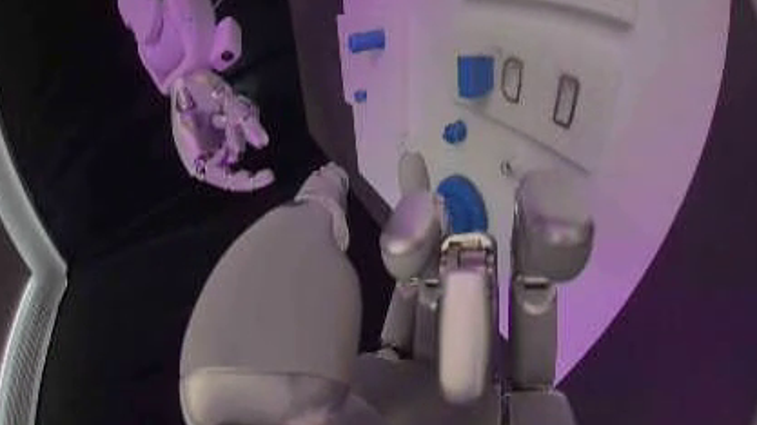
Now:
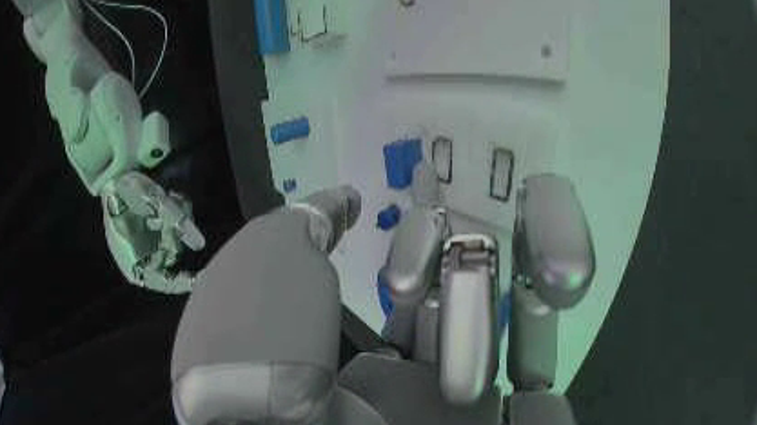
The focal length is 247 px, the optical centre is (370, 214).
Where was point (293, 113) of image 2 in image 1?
[369, 25]
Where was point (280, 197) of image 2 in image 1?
[349, 107]
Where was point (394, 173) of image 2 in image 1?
[466, 87]
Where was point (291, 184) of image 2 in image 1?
[362, 95]
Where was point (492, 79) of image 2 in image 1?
[565, 10]
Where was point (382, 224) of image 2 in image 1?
[448, 137]
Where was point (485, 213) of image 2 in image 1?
[546, 137]
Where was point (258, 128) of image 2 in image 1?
[332, 38]
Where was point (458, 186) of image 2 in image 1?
[524, 107]
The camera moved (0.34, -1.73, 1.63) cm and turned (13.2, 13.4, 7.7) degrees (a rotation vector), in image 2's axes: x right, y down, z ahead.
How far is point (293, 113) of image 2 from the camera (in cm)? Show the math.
Match in image 1: (369, 25)
Lens distortion: too large to triangulate
Depth by eye ≈ 25.5 cm
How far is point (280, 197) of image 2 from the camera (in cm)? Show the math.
Match in image 1: (349, 107)
Lens distortion: too large to triangulate
Depth by eye ≈ 37.6 cm
